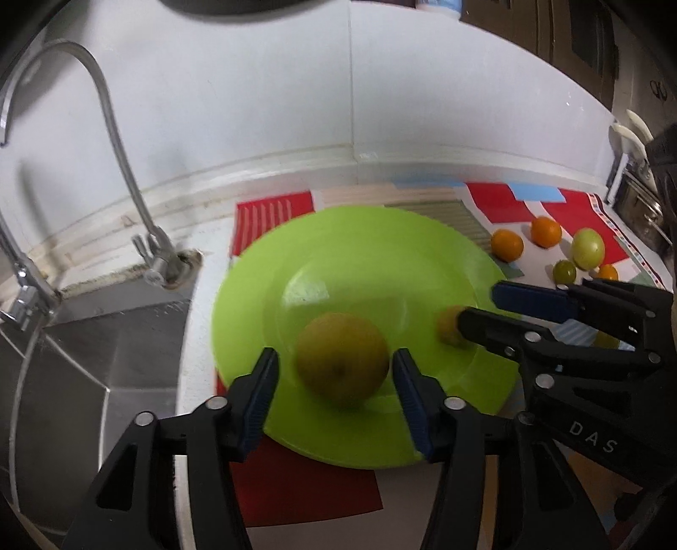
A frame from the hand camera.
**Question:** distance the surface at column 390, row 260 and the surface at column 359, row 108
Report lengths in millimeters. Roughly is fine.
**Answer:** 183 mm

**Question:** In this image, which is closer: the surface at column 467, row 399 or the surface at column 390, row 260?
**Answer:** the surface at column 467, row 399

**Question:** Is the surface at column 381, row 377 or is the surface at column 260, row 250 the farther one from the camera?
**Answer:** the surface at column 260, row 250

